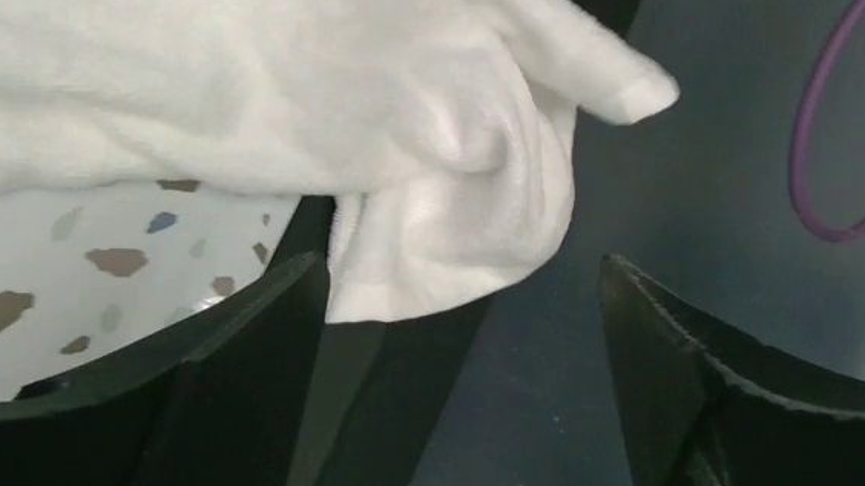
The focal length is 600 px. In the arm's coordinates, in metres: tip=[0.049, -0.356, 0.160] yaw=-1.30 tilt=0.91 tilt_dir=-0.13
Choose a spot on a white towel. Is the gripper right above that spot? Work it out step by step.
White towel: at (229, 17)
Where the gripper would land: (332, 214)
Gap right in the image ≈ -0.044 m
Gap up in the image ≈ 0.085 m
Image right, in the arm's axes = (cos(yaw), sin(yaw)) = (cos(-1.30), sin(-1.30)) = (0.267, -0.964)
Image up, in the arm's axes = (-sin(yaw), cos(yaw)) = (0.964, 0.267)
Move = gap right × image right + gap up × image up = -0.044 × (0.267, -0.964) + 0.085 × (0.964, 0.267) = (0.070, 0.065) m
Target = tip + move = (0.049, -0.356) + (0.070, 0.065) = (0.119, -0.291) m
Length of the move = √(0.070² + 0.065²) = 0.096 m
Lined up (within 0.02 m)? 0.096 ≥ 0.02, so no
